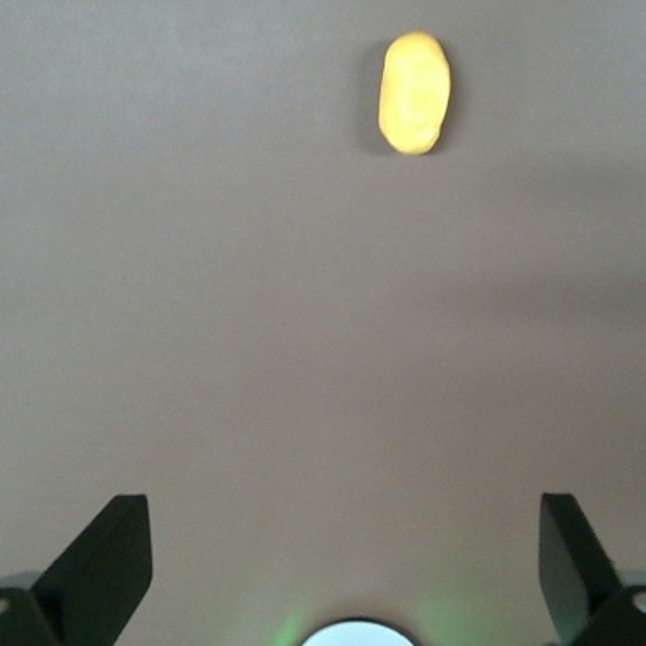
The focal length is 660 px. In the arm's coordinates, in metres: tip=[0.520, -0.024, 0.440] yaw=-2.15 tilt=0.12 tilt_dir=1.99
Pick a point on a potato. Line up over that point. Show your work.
Potato: pixel (417, 93)
Going straight down, the gripper lands at: (408, 263)
Gap right in the picture ≈ 0.012 m
Gap up in the picture ≈ 0.141 m
Picture right, in the arm's axes = (cos(yaw), sin(yaw)) = (cos(-2.15), sin(-2.15)) = (-0.547, -0.837)
Picture up, in the arm's axes = (-sin(yaw), cos(yaw)) = (0.837, -0.547)
Move = gap right * picture right + gap up * picture up = 0.012 * (-0.547, -0.837) + 0.141 * (0.837, -0.547) = (0.111, -0.087) m
Target = tip + move = (0.520, -0.024) + (0.111, -0.087) = (0.631, -0.111) m
Length of the move = sqrt(0.111^2 + (-0.087)^2) = 0.141 m
Lined up before moving (within 0.02 m)? 0.141 >= 0.02, so no
